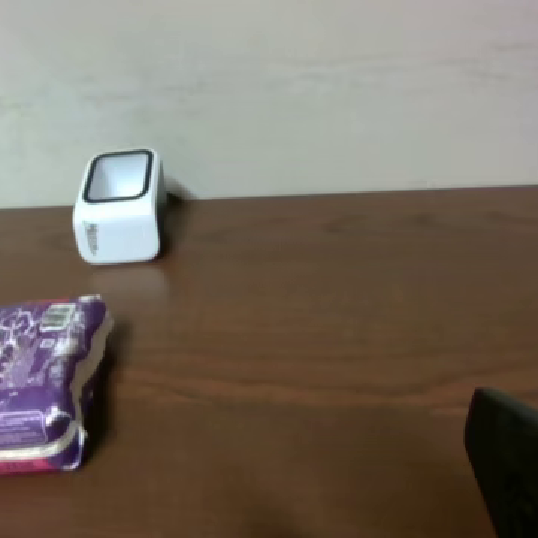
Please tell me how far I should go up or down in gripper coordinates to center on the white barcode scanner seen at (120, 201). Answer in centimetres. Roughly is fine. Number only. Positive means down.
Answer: 7
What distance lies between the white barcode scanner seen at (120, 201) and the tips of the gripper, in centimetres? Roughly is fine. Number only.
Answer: 42
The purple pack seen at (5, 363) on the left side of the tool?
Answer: Yep.
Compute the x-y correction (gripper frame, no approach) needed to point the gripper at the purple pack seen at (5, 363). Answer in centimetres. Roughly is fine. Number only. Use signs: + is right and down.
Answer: -13, 11
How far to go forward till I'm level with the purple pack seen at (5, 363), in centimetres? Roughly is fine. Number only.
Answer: 18
